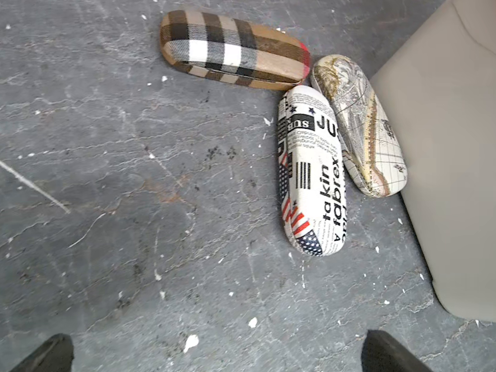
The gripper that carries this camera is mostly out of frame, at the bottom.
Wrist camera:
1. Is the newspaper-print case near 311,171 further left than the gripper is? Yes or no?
No.
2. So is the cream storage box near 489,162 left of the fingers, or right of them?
right
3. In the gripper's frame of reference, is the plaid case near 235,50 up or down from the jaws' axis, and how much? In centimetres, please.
The TCP, moving up or down in gripper coordinates to center on the plaid case near 235,50, needs to go 6.6 cm up.
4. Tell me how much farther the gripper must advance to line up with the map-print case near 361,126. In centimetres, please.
Estimated 24.2 cm.
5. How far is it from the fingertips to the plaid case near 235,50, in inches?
9.8 in in a straight line.
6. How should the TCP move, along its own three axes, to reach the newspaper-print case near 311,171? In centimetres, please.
Shift 8.1 cm to the right, 2.0 cm down and 17.8 cm forward.
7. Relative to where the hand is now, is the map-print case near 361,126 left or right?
Pretty sure it's right.
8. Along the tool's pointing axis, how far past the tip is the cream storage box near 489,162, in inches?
I'd say 6.8 in.
